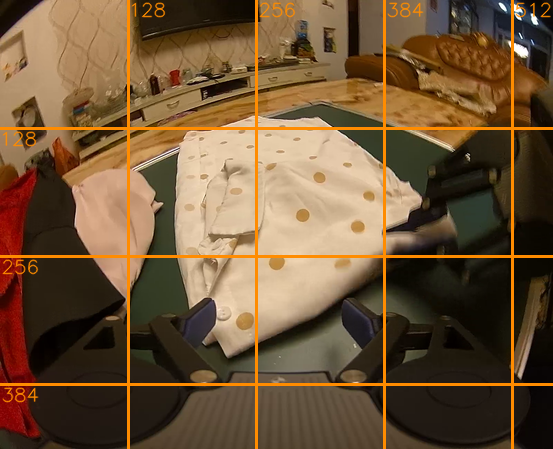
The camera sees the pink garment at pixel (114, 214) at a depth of 25 cm.
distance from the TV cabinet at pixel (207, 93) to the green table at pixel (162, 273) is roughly 200 cm
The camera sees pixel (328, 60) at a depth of 243 cm.
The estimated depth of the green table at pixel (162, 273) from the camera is 22 cm.
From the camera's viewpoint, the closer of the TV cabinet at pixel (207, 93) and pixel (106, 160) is pixel (106, 160).
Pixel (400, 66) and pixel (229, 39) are 151 cm apart.
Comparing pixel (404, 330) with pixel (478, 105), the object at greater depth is pixel (478, 105).
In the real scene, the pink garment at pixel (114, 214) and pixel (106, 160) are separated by 36 cm, point to point.
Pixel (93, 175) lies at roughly 28 cm from the camera.
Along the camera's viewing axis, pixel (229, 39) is 178 cm out.
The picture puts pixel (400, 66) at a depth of 130 cm.
